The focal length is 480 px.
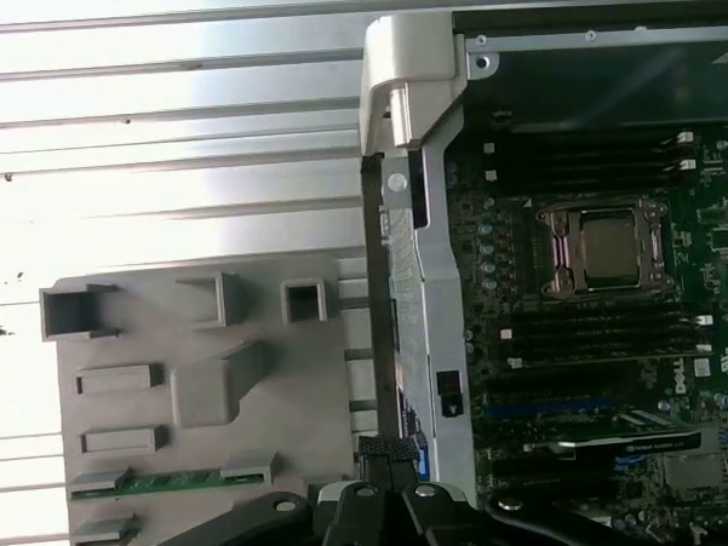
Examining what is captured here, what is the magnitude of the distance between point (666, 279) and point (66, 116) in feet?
1.586

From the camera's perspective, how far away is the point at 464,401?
0.677ft

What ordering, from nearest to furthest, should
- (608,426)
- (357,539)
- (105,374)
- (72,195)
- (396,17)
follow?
(357,539)
(396,17)
(608,426)
(105,374)
(72,195)

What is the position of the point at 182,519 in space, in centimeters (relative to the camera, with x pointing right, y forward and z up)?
(-13.7, 35.5, -18.6)

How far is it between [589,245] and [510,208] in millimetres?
64

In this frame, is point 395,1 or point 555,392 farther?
point 395,1

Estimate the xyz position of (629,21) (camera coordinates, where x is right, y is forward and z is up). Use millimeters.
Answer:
(120, 217, 114)

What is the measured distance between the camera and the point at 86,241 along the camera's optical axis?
36.9cm

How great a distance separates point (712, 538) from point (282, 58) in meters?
0.492

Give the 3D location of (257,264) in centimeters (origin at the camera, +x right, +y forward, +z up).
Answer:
(-8.2, 36.7, 0.6)

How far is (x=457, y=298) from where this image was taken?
207 millimetres

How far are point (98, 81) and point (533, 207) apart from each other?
0.354 metres

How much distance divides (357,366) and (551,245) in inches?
6.80

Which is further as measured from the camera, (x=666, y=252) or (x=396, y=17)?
(x=666, y=252)

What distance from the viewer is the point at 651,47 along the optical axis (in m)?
0.225

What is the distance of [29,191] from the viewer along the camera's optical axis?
370mm

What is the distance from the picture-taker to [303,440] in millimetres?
362

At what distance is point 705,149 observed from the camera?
0.372m

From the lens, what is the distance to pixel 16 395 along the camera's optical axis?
0.362m

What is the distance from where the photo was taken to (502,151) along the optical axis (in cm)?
36.5

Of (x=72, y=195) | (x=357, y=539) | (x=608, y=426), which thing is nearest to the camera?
(x=357, y=539)

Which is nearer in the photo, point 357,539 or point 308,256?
point 357,539

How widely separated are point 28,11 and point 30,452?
13.65 inches
